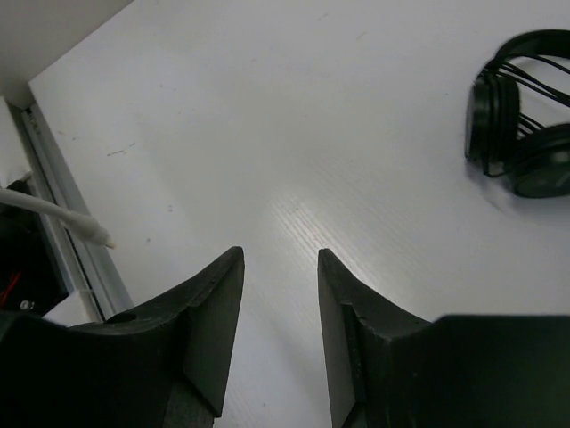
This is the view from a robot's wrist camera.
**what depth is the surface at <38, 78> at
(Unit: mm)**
Around 548mm.

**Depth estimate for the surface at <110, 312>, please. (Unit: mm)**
Around 351mm.

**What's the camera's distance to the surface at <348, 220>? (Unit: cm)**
Around 32.0cm.

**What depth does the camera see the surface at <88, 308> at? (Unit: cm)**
Around 35.3cm.

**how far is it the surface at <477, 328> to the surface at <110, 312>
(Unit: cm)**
Around 38.7cm.

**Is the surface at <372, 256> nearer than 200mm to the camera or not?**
No.

